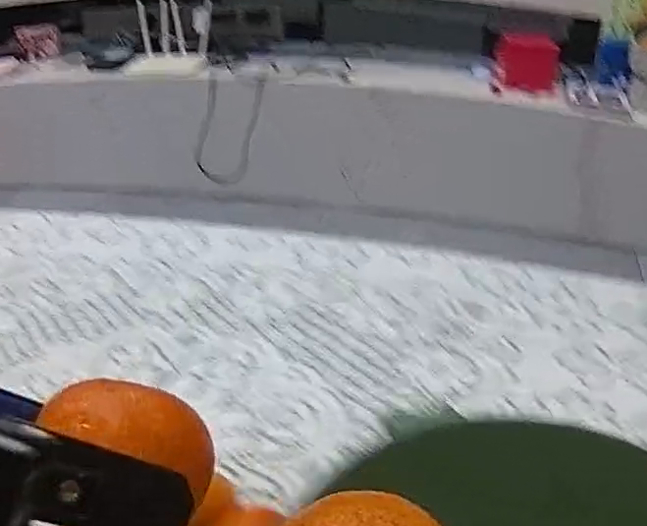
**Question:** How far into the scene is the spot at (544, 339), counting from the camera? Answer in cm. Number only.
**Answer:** 52.3

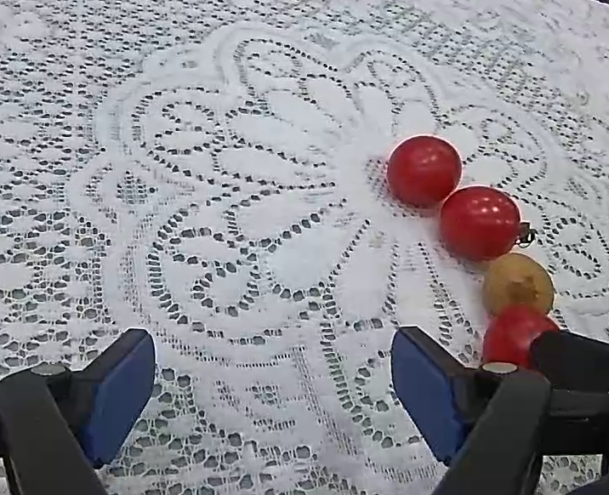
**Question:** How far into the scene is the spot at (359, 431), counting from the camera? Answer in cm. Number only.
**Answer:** 18.8

